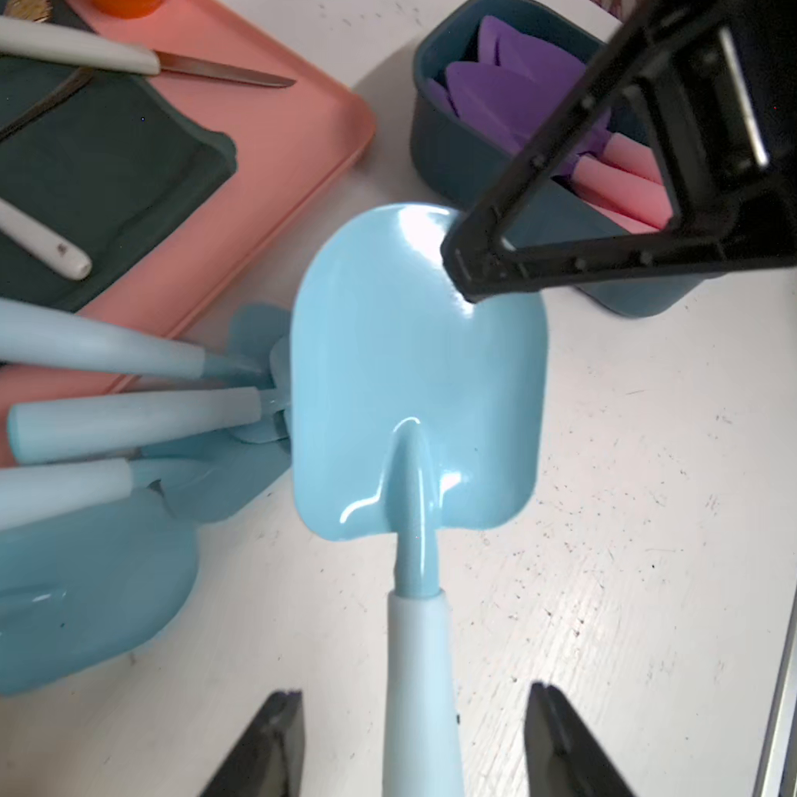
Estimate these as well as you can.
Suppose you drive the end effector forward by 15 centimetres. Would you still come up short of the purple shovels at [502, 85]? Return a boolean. True
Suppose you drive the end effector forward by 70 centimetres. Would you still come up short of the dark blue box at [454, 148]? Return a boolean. False
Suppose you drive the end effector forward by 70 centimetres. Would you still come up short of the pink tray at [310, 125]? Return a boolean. False
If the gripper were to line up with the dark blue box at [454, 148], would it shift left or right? right
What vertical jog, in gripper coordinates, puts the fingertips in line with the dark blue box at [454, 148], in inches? up by 3.2
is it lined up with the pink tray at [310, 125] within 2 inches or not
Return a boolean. False
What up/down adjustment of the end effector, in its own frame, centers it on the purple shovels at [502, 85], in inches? up by 4.6
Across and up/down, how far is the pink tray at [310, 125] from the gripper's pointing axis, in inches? left by 3.0; up by 3.7
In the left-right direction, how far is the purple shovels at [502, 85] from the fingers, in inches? right by 2.5
